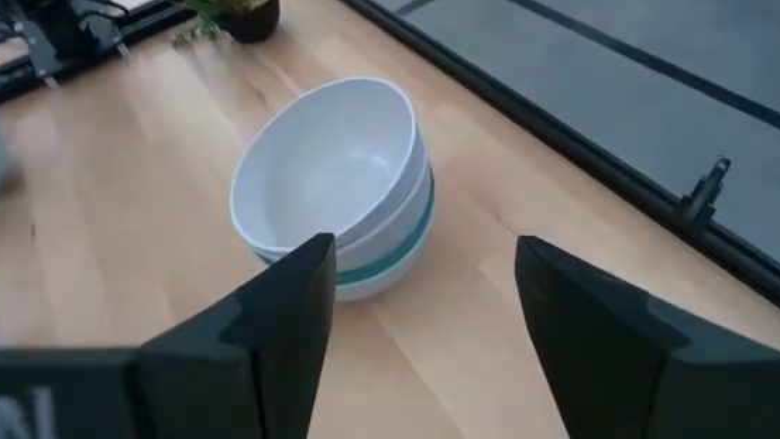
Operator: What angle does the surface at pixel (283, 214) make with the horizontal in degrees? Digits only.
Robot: 42
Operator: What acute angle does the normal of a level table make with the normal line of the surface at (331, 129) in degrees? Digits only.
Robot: 55
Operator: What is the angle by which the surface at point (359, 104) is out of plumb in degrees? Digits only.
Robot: 26
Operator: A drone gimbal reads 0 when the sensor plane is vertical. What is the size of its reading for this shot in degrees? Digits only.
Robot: 55
